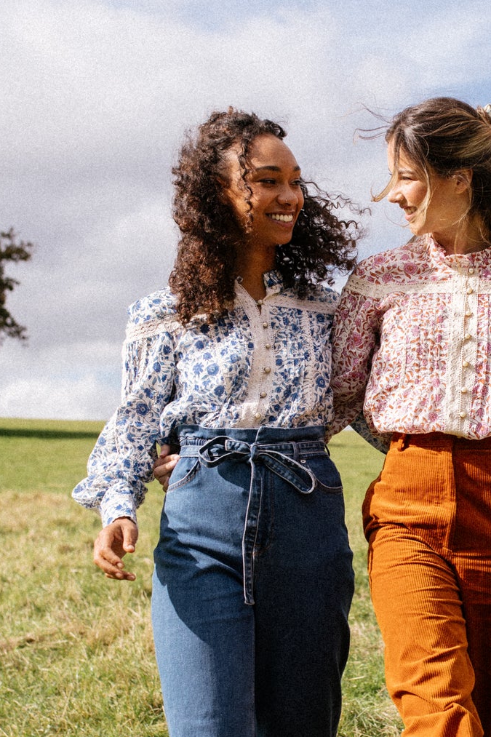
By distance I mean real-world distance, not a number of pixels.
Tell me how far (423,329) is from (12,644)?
5404 millimetres

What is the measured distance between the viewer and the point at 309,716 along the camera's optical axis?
10.8 ft

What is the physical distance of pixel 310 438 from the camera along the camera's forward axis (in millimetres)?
3368

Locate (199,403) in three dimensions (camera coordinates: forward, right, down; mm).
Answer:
(3387, -128, 100)

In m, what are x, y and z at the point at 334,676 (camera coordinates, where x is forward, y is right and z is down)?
(3.31, 0.25, 0.87)

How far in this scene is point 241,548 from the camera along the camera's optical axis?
318cm

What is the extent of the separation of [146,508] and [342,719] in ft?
34.9

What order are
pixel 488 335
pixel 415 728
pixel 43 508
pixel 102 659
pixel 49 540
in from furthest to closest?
pixel 43 508, pixel 49 540, pixel 102 659, pixel 488 335, pixel 415 728

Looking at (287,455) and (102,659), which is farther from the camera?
(102,659)

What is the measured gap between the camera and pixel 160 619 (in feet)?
10.7

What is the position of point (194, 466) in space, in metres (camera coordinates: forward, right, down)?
(3.30, -0.14, 0.27)

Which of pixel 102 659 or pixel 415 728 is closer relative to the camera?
pixel 415 728

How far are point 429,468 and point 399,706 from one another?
0.64 metres

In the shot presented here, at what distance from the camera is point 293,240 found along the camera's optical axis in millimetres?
3702

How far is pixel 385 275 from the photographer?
355 cm

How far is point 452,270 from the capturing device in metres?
3.47

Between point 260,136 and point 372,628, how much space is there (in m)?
4.88

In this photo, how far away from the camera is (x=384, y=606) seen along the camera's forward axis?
312cm

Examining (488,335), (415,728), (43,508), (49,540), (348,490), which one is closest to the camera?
(415,728)

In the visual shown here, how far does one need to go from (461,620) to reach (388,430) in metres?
0.57

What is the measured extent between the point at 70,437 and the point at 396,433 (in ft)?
143

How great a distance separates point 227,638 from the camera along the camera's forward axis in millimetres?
3122

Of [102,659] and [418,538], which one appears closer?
[418,538]
